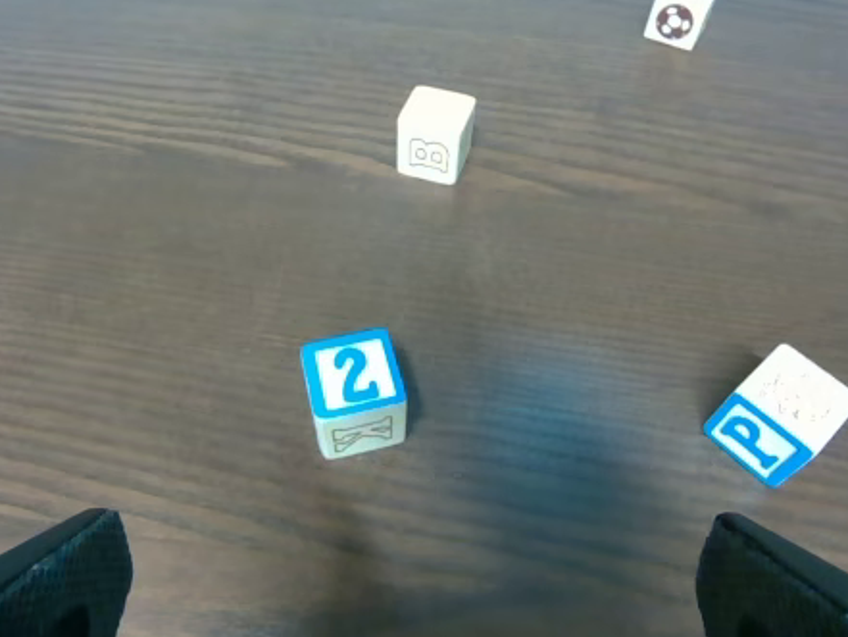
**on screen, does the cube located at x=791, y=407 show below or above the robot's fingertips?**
In the photo, the cube located at x=791, y=407 is above the robot's fingertips.

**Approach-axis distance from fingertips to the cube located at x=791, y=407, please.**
Close to 3.8 in.

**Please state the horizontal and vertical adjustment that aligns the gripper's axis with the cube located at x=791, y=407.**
It's 4.9 in right and 1.6 in down in the gripper's frame.

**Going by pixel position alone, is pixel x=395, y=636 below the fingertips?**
Yes.

